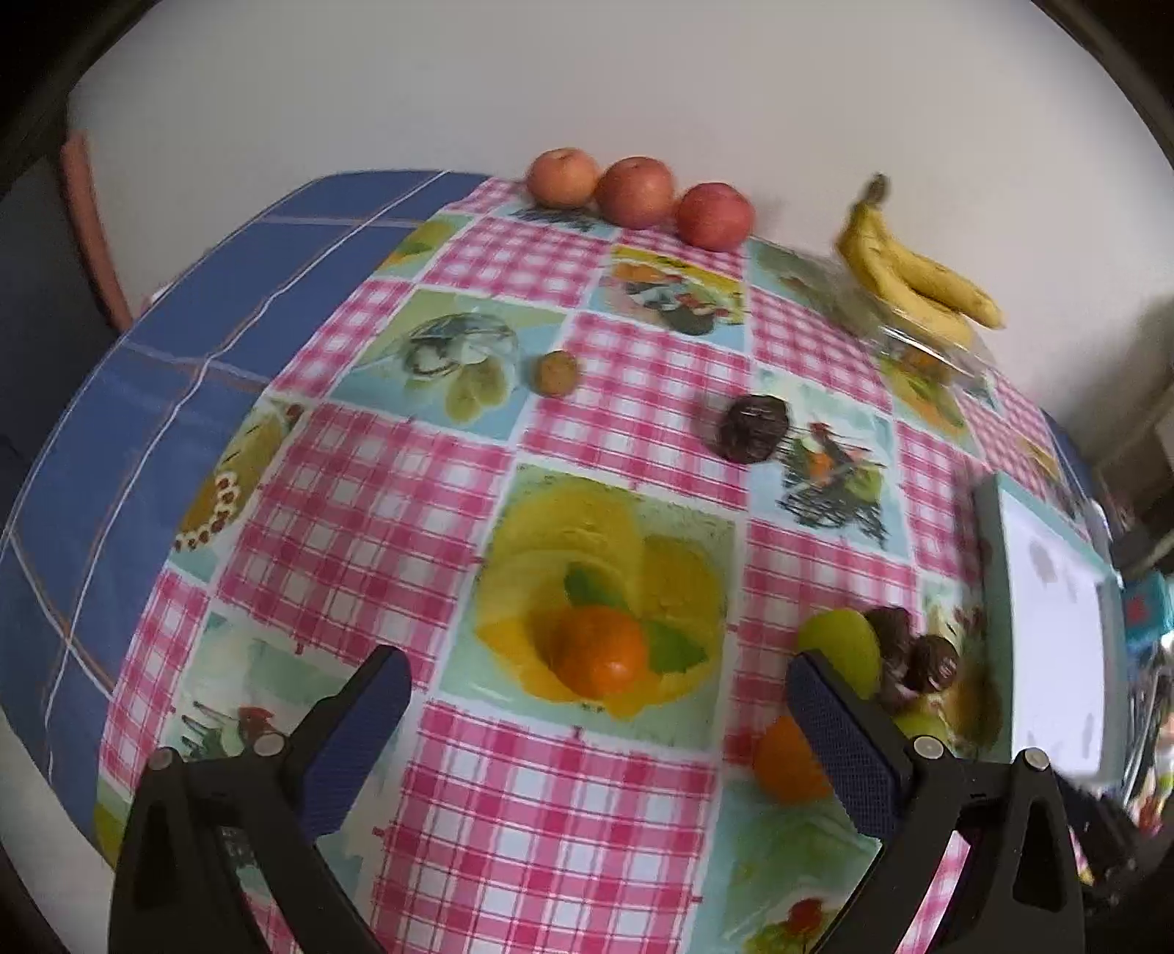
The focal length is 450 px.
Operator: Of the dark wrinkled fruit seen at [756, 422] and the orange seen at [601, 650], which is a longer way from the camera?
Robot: dark wrinkled fruit
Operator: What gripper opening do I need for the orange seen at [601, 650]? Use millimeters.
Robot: 35
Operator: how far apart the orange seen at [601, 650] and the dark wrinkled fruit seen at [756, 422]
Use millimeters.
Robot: 138
